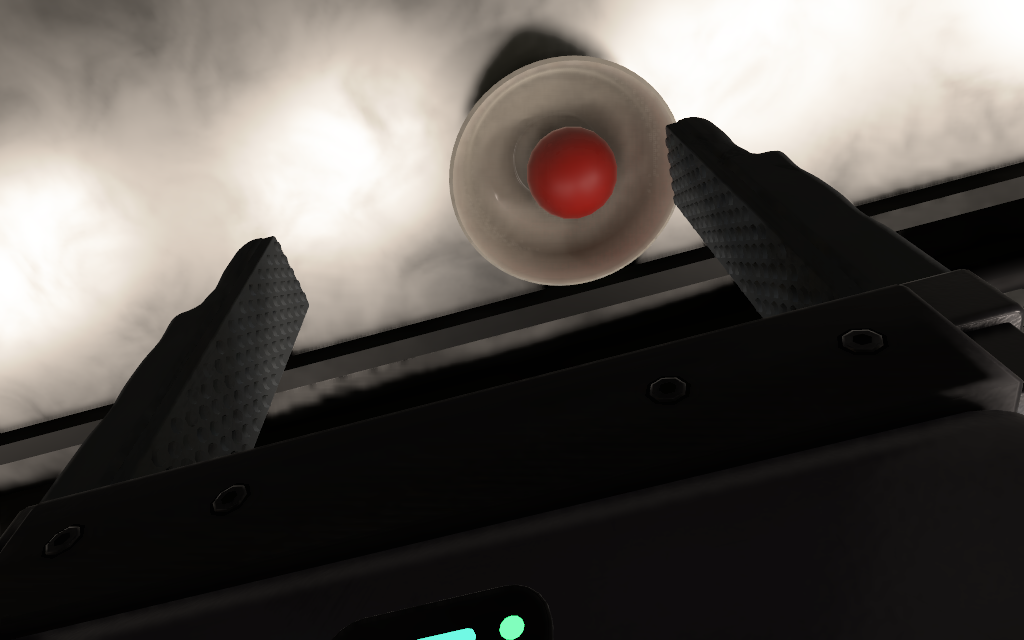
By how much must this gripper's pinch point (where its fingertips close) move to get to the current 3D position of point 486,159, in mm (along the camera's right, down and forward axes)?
(-5, -62, 182)

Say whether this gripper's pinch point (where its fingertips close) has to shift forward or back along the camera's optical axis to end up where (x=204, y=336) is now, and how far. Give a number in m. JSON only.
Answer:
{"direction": "back", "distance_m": 0.046}

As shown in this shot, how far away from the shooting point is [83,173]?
368mm

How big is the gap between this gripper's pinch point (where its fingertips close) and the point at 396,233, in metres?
0.227

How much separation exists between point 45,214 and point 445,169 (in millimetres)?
236

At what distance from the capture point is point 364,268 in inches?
16.16

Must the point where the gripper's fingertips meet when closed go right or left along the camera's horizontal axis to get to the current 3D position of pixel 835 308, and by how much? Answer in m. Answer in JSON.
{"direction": "right", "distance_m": 0.047}

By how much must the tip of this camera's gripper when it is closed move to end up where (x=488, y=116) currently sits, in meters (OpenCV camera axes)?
(-0.003, -0.081, 0.164)

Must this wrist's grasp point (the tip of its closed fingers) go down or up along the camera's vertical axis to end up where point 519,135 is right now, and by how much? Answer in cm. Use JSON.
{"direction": "up", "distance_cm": 7.6}

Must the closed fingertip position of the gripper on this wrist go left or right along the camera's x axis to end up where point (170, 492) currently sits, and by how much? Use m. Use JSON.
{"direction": "left", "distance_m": 0.031}

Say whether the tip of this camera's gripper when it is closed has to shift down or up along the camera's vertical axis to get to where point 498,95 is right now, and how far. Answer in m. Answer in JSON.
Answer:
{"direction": "up", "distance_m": 0.085}

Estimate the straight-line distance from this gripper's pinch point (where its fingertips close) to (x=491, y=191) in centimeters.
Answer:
19.7

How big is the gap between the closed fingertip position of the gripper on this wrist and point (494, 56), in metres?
0.203

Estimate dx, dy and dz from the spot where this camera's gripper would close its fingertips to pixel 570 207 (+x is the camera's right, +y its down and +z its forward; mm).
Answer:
(41, -31, 160)

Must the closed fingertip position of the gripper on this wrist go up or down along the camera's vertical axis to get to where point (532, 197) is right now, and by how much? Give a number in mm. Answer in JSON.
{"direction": "up", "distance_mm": 45}

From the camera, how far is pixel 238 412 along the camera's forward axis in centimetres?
13.7

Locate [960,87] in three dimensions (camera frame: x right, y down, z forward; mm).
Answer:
(262, -136, 377)

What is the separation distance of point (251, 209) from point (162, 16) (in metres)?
0.107

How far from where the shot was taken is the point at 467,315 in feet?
1.393

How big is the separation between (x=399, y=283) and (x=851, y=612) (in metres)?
0.388
